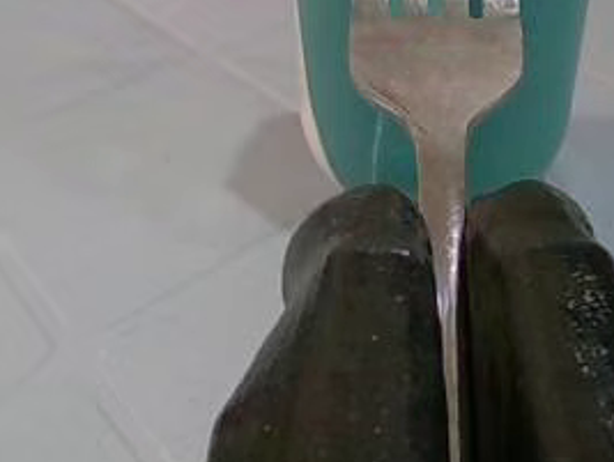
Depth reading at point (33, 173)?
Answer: about 277 millimeters
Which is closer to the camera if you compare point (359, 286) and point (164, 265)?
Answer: point (359, 286)
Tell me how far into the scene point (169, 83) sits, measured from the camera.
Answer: about 324 millimeters
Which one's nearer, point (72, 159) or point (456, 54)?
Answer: point (456, 54)
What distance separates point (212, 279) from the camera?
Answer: about 231 millimeters
